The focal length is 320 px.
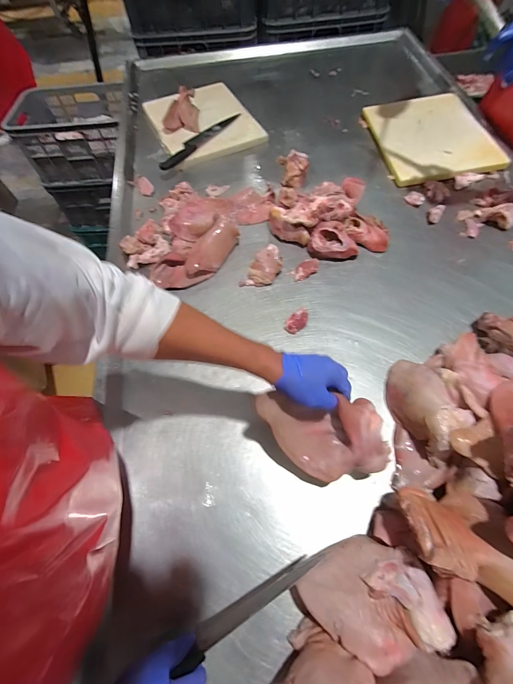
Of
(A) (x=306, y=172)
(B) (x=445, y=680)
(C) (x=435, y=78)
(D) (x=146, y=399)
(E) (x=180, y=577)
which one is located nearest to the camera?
(B) (x=445, y=680)

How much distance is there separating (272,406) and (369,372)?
0.260 metres

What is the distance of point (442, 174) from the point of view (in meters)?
0.848

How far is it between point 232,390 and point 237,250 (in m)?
0.370

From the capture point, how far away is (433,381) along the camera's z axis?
54.0cm

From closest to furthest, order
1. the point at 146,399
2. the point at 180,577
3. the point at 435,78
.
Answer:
the point at 180,577, the point at 146,399, the point at 435,78

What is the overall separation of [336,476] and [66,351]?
1.400ft

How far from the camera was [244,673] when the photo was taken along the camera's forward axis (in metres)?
0.439

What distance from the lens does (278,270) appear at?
2.392 ft

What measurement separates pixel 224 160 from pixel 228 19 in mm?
724

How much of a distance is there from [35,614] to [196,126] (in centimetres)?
118.2

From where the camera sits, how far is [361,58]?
1185mm

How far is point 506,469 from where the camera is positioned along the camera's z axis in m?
0.449

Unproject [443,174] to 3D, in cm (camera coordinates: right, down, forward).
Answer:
(50.4, -45.3, 85.0)

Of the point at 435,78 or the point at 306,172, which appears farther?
the point at 435,78

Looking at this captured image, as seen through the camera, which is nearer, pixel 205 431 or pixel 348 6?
pixel 205 431

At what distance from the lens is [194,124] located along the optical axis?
1.012 meters

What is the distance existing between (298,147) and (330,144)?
10.3cm

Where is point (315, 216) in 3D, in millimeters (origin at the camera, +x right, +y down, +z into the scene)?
(138, -292, 736)

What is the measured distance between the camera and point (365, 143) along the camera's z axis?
3.161ft

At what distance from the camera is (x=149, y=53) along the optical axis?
121.7 centimetres

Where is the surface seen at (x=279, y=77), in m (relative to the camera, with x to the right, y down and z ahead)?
(0.082, -0.966, 1.149)
